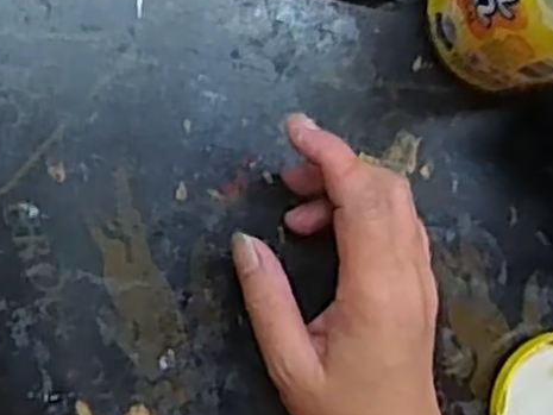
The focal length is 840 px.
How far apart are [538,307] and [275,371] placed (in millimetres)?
152

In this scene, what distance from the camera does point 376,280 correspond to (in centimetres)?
34.4

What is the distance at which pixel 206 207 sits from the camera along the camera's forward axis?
0.388 meters

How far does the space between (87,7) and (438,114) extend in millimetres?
175

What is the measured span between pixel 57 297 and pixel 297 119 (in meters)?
0.132

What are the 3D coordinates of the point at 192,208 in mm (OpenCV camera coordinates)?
(-40, 1, 385)

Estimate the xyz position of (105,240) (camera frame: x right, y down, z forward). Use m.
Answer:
(-0.078, 0.015, 0.374)

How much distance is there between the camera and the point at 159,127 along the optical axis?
381 mm

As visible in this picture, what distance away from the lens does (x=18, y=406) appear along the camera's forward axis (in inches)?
14.31

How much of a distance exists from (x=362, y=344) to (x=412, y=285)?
0.033 meters

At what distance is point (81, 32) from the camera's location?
1.207 feet

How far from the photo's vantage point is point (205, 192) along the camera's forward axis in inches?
15.25

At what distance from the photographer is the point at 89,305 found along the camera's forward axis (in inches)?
14.63

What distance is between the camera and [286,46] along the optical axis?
39.8 cm

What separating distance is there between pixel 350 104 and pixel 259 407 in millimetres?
149

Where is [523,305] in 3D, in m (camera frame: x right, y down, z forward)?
(0.119, 0.048, 0.441)

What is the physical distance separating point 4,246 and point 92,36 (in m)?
0.103

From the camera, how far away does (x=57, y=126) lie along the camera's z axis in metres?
0.366
